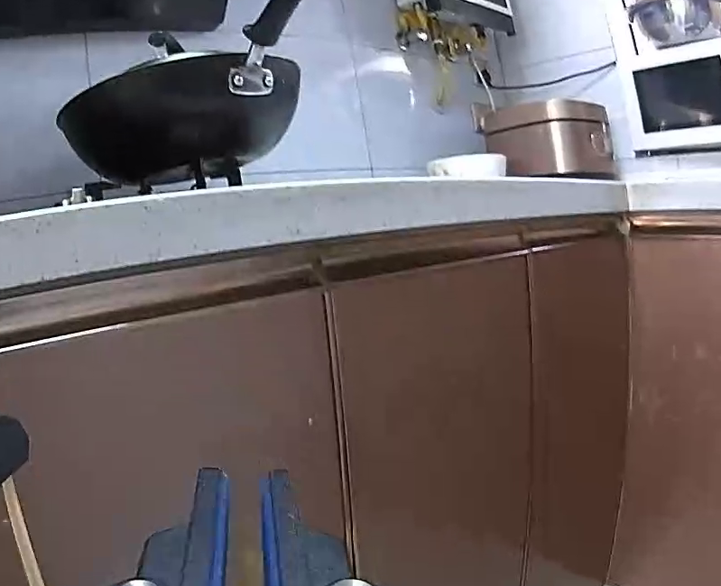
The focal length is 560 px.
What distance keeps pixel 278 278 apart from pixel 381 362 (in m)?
0.127

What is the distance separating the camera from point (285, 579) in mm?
81

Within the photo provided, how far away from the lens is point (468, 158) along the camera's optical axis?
1143mm

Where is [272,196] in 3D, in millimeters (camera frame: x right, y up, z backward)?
(-63, 71, -398)

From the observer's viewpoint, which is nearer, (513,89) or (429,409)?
(429,409)

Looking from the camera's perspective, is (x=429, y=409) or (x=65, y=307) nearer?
(x=65, y=307)

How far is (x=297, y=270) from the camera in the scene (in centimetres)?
42.3

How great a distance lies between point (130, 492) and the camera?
0.338 m

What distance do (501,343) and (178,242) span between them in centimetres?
37.5

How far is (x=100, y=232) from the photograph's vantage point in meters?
0.319

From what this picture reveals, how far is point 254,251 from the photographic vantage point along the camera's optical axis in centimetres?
39.8

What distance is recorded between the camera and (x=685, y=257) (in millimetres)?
748

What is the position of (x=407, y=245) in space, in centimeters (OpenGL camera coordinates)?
(4.3, 4.2, -49.8)

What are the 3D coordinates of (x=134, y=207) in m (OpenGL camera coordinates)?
(-0.143, 0.057, -0.333)

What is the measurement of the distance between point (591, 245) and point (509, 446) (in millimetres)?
310

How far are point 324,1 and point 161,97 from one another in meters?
0.776

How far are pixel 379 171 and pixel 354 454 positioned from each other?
88.0 centimetres

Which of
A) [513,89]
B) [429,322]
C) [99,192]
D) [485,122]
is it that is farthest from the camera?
[513,89]

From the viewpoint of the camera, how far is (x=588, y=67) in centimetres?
132.6

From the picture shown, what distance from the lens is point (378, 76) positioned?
1.247 metres

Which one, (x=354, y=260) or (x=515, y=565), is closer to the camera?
(x=354, y=260)

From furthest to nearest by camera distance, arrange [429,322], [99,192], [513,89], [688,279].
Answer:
1. [513,89]
2. [688,279]
3. [99,192]
4. [429,322]

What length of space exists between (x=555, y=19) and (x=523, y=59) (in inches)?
6.27
